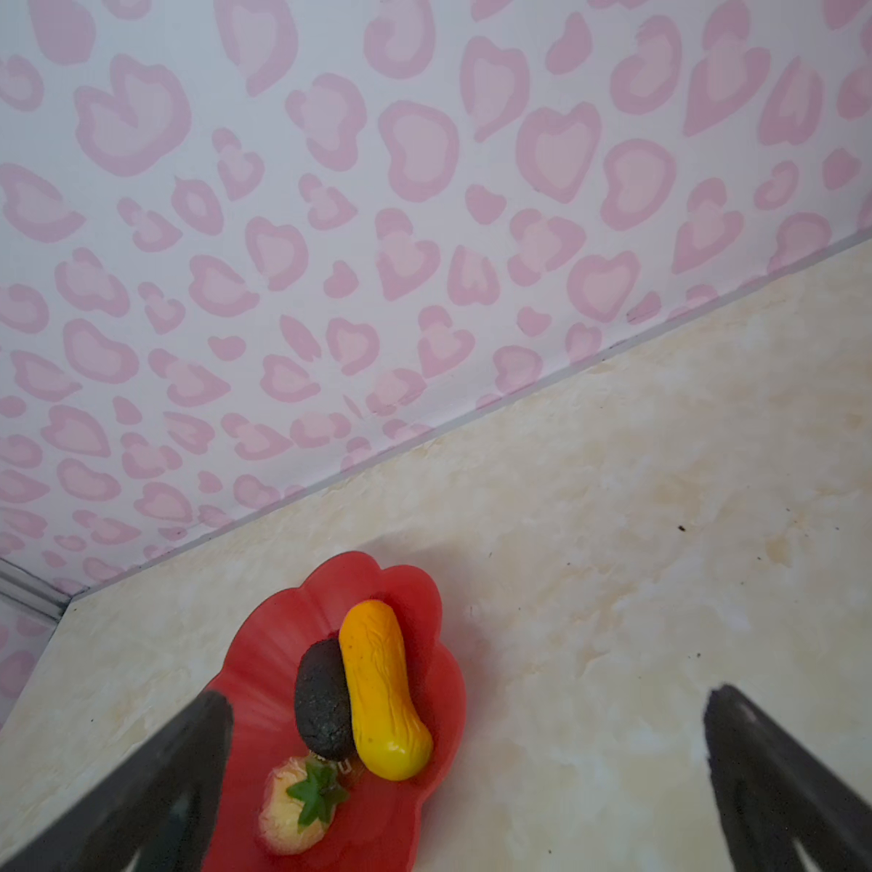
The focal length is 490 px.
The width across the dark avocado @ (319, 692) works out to 4 cm.
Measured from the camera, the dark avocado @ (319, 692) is 35 cm away.
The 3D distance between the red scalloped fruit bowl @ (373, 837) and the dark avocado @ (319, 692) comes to 9 cm.
